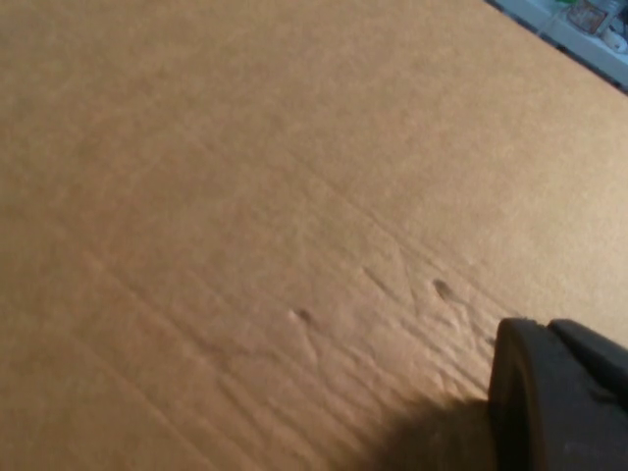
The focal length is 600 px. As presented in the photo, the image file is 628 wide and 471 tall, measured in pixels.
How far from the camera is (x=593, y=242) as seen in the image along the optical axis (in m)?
0.202

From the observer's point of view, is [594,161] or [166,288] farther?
[594,161]

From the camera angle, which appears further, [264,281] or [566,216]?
[566,216]

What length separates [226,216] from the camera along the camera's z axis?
15.8 cm

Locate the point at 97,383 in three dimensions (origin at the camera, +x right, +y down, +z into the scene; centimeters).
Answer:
(-4.3, 2.8, 12.0)

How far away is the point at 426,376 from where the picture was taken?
5.74 inches

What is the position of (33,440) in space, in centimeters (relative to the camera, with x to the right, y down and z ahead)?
(-5.1, 3.6, 11.0)

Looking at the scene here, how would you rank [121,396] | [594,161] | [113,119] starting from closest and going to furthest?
[121,396] → [113,119] → [594,161]

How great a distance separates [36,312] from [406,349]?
0.085 meters

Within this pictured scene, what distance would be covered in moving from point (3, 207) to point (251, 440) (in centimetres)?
7.9

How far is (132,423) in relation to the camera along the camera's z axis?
4.59 inches

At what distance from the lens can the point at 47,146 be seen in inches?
6.11

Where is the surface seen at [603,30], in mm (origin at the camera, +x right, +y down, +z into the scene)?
(624, -457, 1303)

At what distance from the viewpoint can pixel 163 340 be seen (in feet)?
0.426

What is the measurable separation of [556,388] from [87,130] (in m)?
0.133

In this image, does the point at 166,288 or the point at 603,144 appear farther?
the point at 603,144

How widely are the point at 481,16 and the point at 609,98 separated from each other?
7.1 cm

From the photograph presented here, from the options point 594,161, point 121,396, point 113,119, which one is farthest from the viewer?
point 594,161

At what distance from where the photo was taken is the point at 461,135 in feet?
0.717

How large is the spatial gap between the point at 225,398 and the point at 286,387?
14 millimetres

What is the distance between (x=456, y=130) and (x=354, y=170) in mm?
54

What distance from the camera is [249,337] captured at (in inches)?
5.39

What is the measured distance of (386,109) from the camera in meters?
0.214
